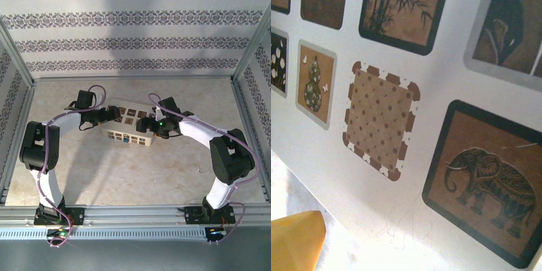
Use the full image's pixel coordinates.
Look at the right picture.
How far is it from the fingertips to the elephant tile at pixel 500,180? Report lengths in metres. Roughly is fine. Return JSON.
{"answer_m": 0.05}
